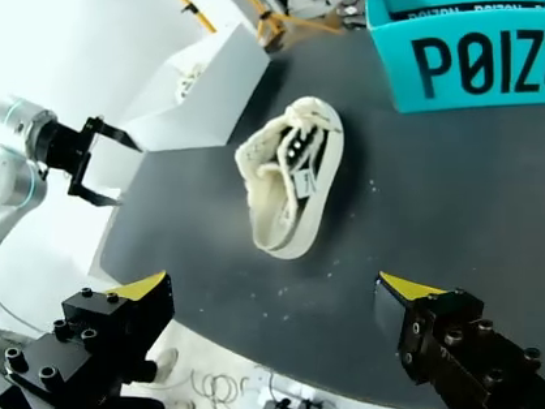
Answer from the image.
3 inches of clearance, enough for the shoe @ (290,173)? No
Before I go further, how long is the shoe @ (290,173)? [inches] 8.9
